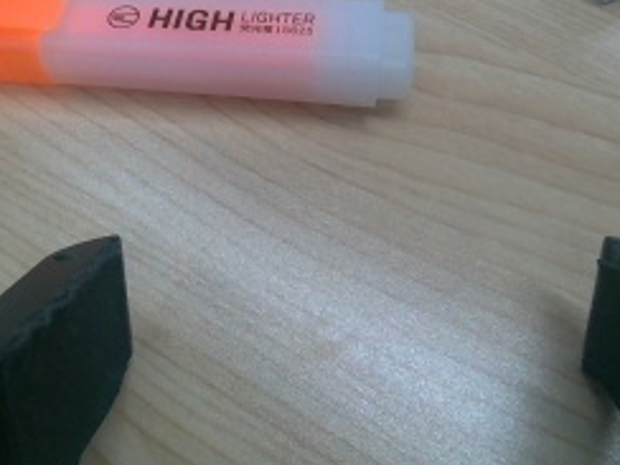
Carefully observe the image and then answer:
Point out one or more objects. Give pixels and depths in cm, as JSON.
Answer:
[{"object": "light wood-grain table", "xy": [341, 260], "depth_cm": 10.9}]

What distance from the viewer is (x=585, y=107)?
0.13 metres

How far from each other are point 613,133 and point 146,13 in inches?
4.25

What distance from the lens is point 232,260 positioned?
109 millimetres

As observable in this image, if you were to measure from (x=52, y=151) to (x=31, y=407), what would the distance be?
0.250 feet

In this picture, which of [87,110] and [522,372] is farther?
[87,110]

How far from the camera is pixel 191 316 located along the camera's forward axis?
104 mm

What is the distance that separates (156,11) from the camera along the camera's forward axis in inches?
4.84

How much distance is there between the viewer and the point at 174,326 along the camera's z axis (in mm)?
103

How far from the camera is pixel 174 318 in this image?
10.3 cm

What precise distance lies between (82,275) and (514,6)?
0.13m

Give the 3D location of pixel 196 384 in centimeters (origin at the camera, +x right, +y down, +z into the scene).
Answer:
(-2.0, 2.7, 9.8)

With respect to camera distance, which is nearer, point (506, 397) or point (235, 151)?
point (506, 397)

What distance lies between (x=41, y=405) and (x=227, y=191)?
0.06m

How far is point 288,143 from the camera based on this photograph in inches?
4.85

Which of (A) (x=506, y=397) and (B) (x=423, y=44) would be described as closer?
(A) (x=506, y=397)

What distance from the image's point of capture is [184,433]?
0.308 feet

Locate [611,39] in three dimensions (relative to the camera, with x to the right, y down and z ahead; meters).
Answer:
(0.075, -0.048, 0.138)
